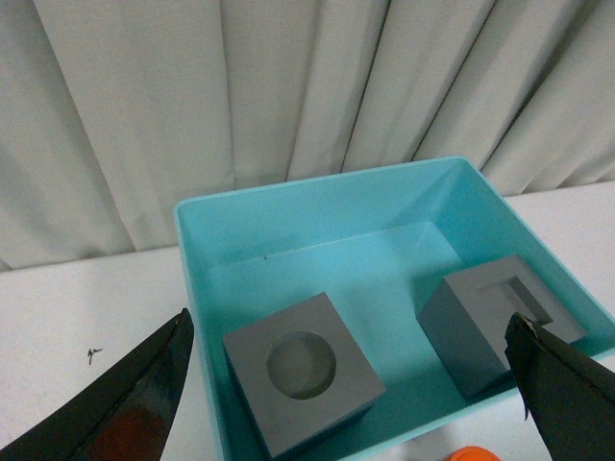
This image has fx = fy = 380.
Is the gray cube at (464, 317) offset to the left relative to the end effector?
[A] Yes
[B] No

[B]

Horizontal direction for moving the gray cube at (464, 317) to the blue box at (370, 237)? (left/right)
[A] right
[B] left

[B]

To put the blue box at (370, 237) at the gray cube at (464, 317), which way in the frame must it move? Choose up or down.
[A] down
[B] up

[A]

